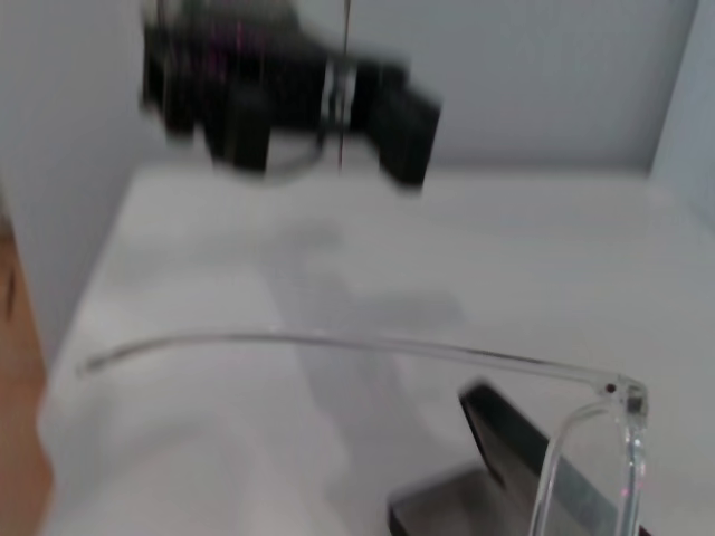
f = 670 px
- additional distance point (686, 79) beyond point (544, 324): 17.5 centimetres
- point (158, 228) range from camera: 67.5 centimetres
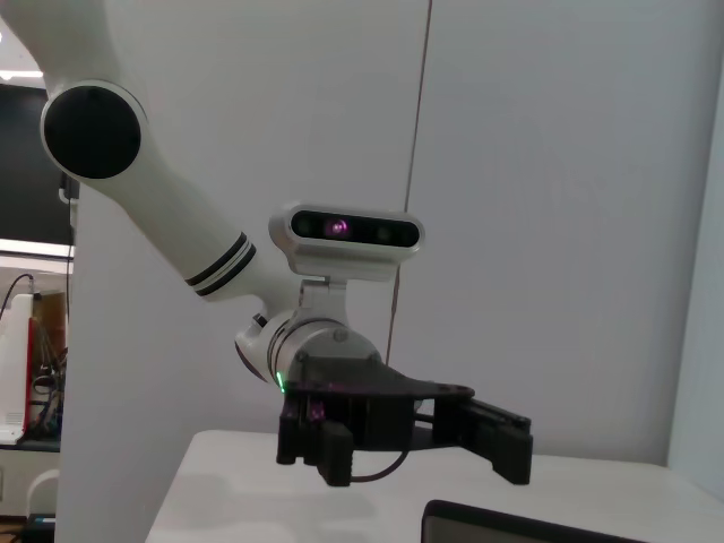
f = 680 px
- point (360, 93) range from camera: 81.7 centimetres
